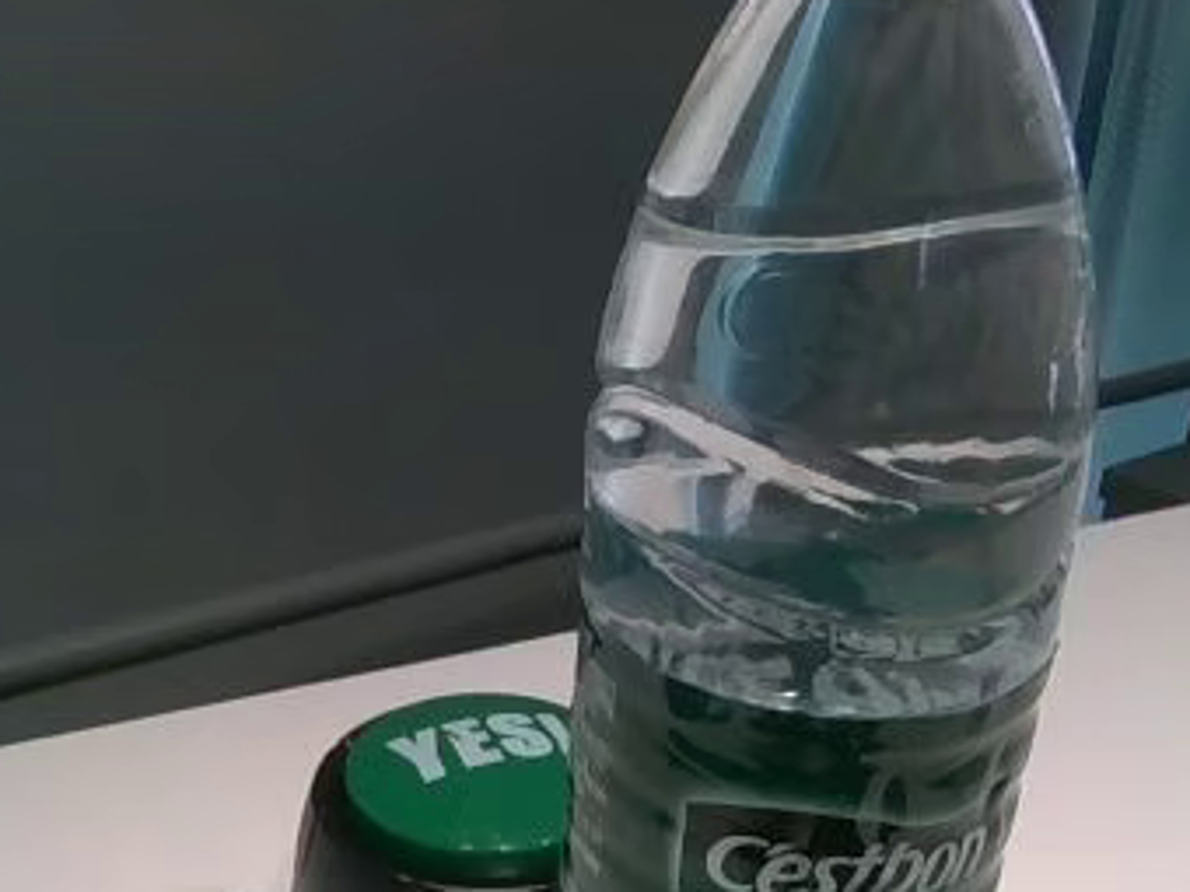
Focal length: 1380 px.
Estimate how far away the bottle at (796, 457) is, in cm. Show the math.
True span ≈ 5.8 cm
Edges: (588, 428), (1080, 498)
Span in pixels = sqrt((1080 - 588)^2 + (498 - 428)^2) = 497 px
Depth = focal length * true span / span in pixels = 1380 * 5.8 / 497 = 16.1 cm
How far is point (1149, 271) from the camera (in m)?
1.33
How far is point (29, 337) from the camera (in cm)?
74.4
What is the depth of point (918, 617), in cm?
15.4
